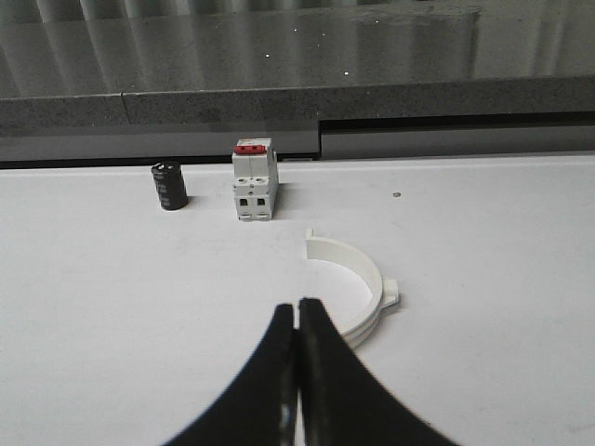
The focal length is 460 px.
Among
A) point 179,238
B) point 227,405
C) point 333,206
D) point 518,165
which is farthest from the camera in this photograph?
point 518,165

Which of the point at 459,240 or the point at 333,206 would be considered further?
the point at 333,206

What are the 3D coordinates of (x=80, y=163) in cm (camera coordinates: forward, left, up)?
(61.6, 28.6, 6.6)

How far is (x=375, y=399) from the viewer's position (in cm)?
7.2

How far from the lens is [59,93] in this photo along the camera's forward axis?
55.7 cm

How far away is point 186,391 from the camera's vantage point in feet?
0.974

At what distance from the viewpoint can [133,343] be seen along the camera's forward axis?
1.101 feet

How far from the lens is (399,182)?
51.0cm

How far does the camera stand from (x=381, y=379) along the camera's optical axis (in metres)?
0.294

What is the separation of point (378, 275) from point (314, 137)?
259 mm

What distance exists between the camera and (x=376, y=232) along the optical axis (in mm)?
433

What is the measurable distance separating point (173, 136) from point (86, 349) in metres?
0.311

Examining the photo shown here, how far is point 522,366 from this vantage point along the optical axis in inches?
11.58

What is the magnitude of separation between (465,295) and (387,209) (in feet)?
0.448

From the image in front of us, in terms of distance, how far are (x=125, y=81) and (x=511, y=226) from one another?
1.569 ft

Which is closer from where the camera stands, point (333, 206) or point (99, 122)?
point (333, 206)

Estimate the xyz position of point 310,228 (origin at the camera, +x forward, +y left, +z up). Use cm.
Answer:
(43.1, -1.5, -1.5)

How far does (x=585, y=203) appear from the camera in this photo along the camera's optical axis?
448 mm

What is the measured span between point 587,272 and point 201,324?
0.999 ft

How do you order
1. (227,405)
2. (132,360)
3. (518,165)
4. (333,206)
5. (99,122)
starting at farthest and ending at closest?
(99,122) → (518,165) → (333,206) → (132,360) → (227,405)

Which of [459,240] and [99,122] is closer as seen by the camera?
[459,240]

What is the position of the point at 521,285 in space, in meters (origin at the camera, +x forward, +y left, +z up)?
(0.358, -0.176, -0.057)

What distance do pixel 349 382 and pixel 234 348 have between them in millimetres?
261
